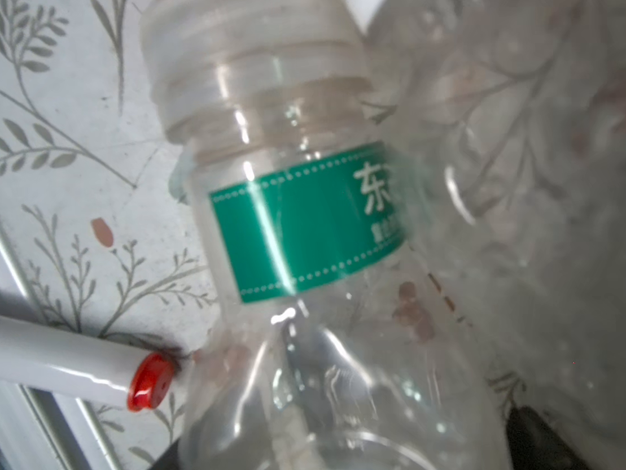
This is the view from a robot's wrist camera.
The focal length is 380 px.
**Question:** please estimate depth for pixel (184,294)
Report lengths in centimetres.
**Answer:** The depth is 12.3 centimetres.

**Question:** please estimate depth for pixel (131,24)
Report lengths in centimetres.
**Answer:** The depth is 10.4 centimetres.

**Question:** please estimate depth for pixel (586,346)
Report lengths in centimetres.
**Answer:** The depth is 9.8 centimetres.

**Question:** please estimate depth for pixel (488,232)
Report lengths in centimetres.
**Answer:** The depth is 9.7 centimetres.

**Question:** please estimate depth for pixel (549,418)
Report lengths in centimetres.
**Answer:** The depth is 10.6 centimetres.

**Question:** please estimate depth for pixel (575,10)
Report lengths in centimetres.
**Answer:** The depth is 7.8 centimetres.

